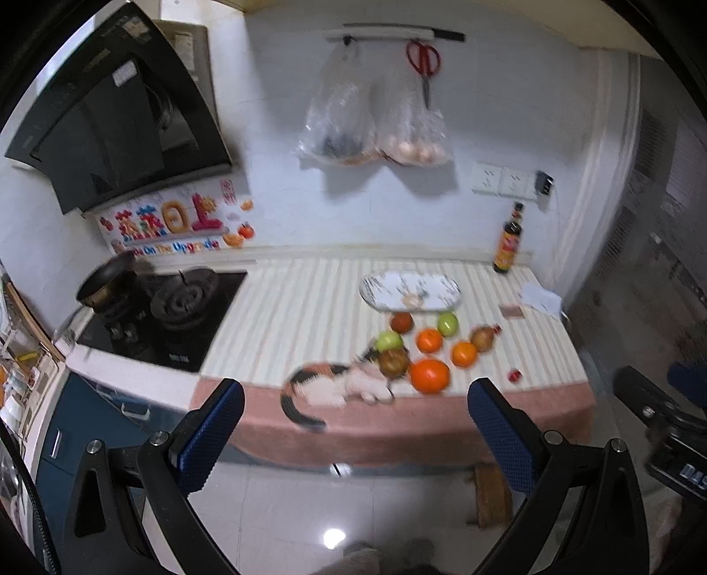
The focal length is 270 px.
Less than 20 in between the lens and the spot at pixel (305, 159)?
Nope.

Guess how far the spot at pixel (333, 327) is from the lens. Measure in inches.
26.0 in.

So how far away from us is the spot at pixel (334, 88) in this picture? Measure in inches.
17.3 in.

